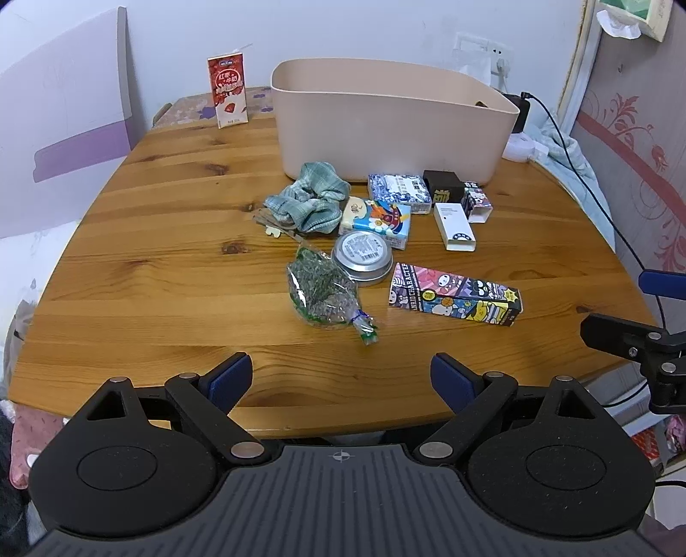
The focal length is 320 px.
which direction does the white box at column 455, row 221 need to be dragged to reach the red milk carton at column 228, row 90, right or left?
left
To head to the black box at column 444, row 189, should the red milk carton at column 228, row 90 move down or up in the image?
down
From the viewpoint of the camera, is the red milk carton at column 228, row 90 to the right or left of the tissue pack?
left
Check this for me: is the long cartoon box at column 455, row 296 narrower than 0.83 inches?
no
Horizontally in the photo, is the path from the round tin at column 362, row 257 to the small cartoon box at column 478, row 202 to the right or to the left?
right
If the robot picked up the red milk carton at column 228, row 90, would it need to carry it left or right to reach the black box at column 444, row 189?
right
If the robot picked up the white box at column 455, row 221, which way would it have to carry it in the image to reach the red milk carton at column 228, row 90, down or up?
up
